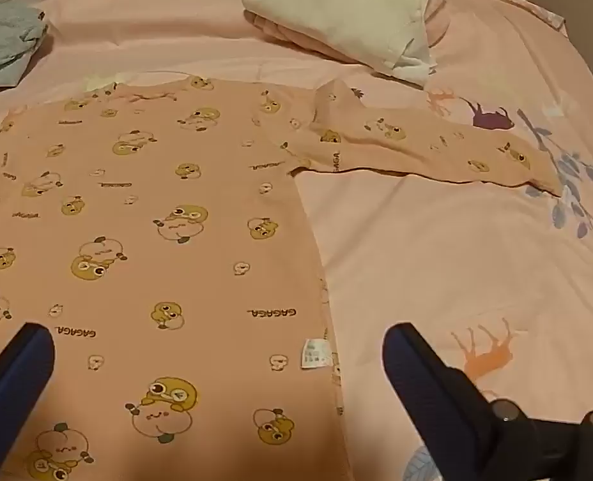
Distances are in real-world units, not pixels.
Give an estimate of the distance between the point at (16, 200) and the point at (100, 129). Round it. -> About 13 centimeters.
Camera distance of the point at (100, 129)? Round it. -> About 41 centimeters.
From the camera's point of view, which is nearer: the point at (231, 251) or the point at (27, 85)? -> The point at (231, 251).
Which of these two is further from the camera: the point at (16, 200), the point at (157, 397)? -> The point at (16, 200).
